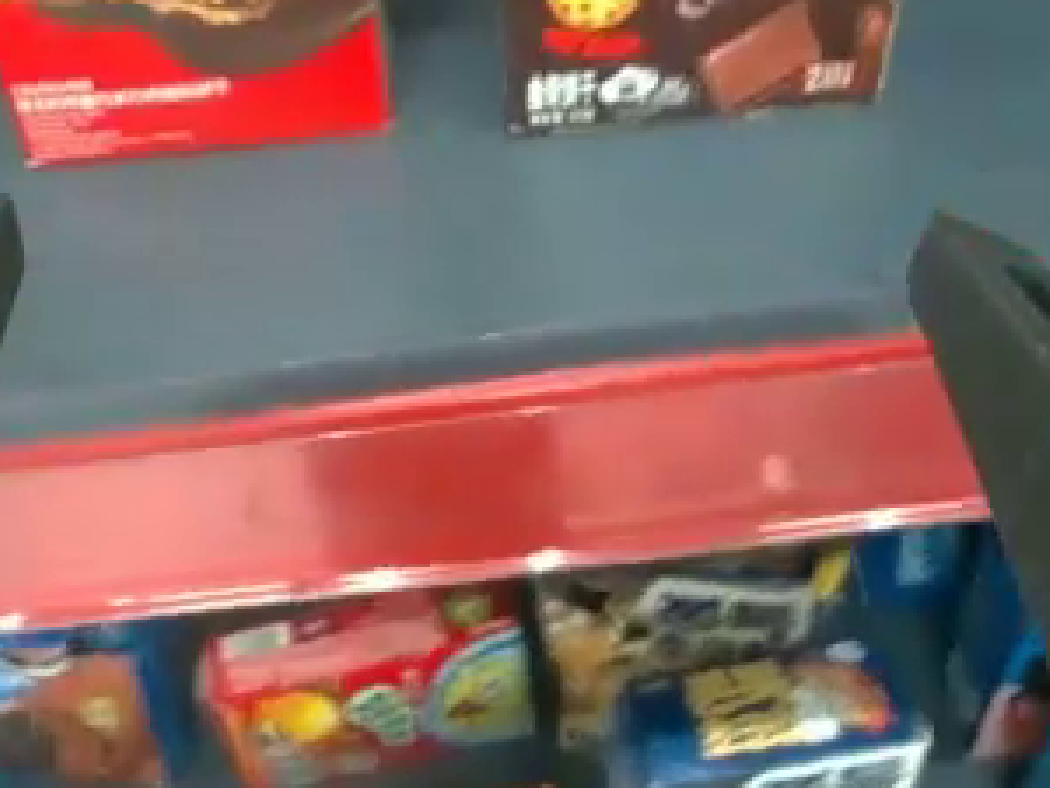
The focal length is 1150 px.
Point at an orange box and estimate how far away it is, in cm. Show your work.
Location: (362, 684)
Opposite edges: (216, 716), (528, 653)
Size in pixels = √((528 − 216)² + (716 − 653)²) = 318 px
Physical size ≈ 15.8 cm
Depth = focal length × physical size / size in pixels = 1150 × 15.8 / 318 = 57.1 cm
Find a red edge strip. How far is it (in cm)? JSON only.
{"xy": [659, 457], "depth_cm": 23.1}
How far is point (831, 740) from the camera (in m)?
0.439
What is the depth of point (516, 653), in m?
0.569
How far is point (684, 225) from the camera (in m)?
0.257
